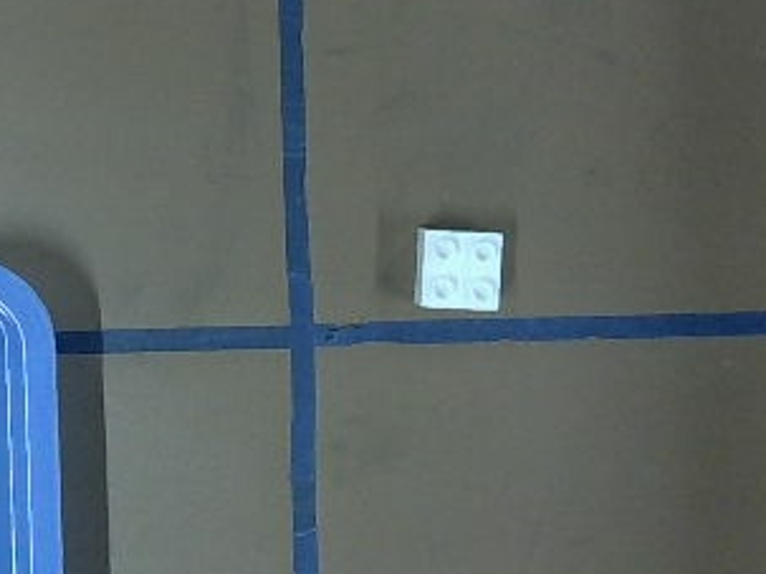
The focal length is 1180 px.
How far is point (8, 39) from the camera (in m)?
0.49
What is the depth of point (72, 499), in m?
0.50
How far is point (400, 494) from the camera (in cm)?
49.9
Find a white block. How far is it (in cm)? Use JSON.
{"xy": [458, 264], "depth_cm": 47.7}
